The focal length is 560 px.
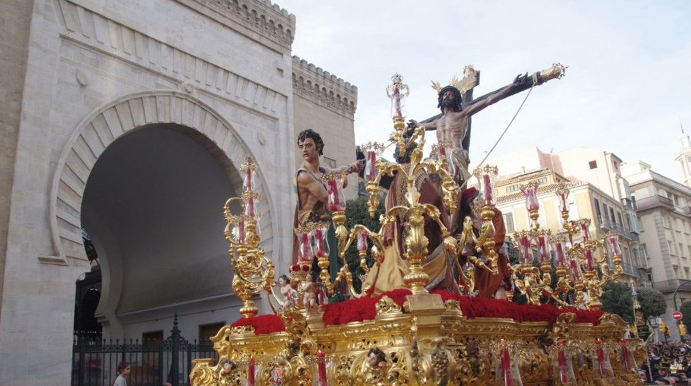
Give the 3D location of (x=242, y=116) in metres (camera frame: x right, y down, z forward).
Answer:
(-3.26, -2.43, 17.73)

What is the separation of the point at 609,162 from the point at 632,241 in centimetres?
721

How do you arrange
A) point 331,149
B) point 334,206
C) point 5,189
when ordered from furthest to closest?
1. point 331,149
2. point 5,189
3. point 334,206

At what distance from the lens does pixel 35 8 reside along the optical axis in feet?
42.6

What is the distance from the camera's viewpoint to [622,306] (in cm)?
3057

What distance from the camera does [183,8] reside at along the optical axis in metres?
16.8

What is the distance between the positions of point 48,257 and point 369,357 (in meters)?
9.97

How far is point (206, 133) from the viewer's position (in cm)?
1645

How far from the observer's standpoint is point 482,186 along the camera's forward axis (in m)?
6.11

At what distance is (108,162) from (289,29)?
7.73 m

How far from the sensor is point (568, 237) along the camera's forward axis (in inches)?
353

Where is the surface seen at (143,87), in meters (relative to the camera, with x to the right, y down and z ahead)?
(-5.45, -2.86, 15.12)

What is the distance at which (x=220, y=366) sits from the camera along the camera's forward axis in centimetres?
565

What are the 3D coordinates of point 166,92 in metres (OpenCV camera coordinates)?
(-4.99, -2.80, 15.63)

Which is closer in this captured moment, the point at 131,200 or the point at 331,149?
the point at 131,200

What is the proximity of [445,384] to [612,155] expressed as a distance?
50.4 meters

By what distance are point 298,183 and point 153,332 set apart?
47.1 ft

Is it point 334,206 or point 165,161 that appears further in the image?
point 165,161

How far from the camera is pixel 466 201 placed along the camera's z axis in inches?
303

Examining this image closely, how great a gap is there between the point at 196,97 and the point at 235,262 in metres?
11.1

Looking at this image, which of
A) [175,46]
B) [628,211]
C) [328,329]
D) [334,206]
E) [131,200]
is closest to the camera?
[328,329]

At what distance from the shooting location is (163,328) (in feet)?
63.6

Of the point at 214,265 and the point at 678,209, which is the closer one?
the point at 214,265
